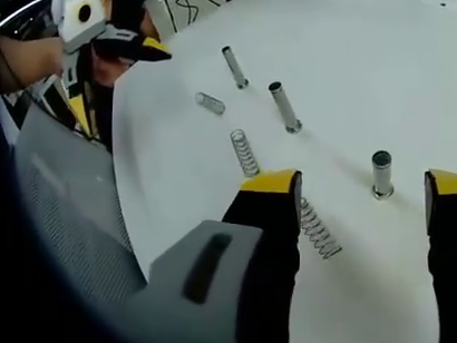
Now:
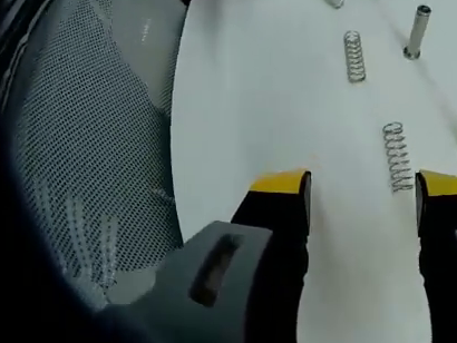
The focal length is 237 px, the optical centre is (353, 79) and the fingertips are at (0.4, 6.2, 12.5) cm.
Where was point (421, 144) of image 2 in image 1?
[335, 203]
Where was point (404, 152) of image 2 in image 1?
[316, 222]
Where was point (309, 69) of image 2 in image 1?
[213, 179]
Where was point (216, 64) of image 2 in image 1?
[148, 200]
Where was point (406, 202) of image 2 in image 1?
[339, 263]
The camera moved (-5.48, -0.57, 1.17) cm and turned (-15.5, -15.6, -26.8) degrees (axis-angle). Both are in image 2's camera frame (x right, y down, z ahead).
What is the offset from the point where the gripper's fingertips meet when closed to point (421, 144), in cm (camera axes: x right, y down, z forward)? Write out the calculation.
Same point in image 1: (335, 203)
Lens distortion: too large to triangulate
Depth by eye ≈ 17.2 cm
Right of the camera ≈ 5.2 cm
Down from the camera ≈ 5.0 cm
From the fingertips = (right, down, depth) - fingertips = (5.2, 5.0, 17.2) - (0.4, 6.2, 12.5) = (4.8, -1.2, 4.7) cm
If I closed now, would that point be between the fingertips? no
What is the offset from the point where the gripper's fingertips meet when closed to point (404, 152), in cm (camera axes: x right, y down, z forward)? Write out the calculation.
Same point in image 1: (316, 222)
Lens distortion: too large to triangulate
Depth by eye ≈ 16.9 cm
Right of the camera ≈ 3.8 cm
Down from the camera ≈ 5.4 cm
From the fingertips = (right, down, depth) - fingertips = (3.8, 5.4, 16.9) - (0.4, 6.2, 12.5) = (3.4, -0.8, 4.4) cm
If I closed now, would that point be between the fingertips? no
